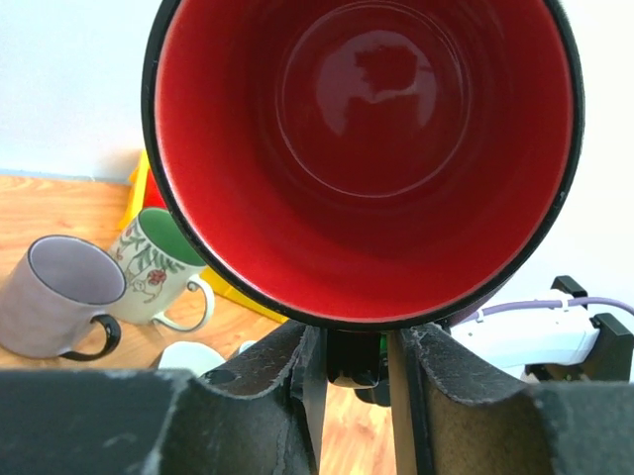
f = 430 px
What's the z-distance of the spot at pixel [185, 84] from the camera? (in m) 0.11 m
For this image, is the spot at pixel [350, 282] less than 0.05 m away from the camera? no
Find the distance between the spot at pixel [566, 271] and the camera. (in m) 0.78 m
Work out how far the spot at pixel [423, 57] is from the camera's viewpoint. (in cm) 13 cm
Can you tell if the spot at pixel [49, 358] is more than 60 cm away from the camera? no
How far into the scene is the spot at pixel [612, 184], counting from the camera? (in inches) 29 in
